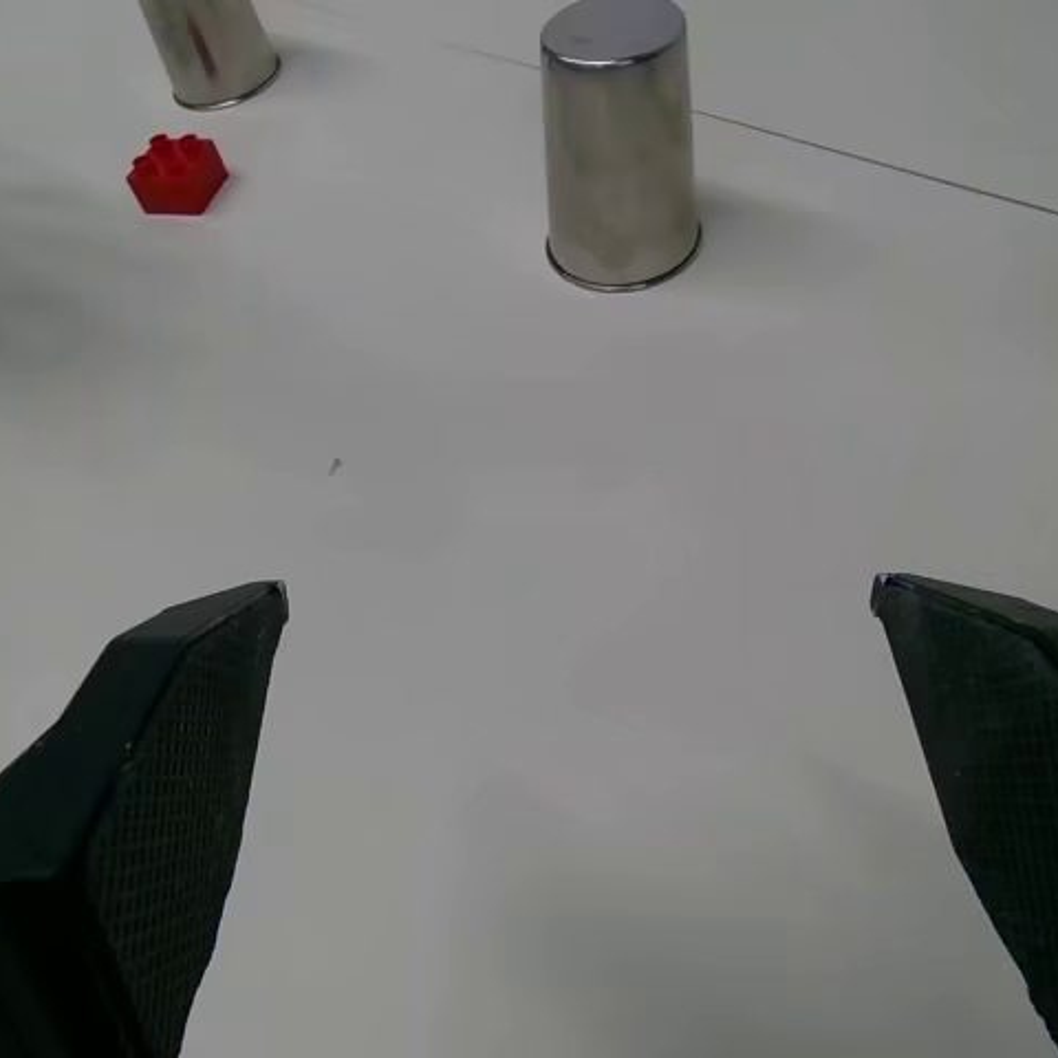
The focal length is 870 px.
Does the small red block have a width larger than 10 cm? Answer: No
Please report the distance between the lens and the small red block. [centimeters] Answer: Close to 37.8 cm.
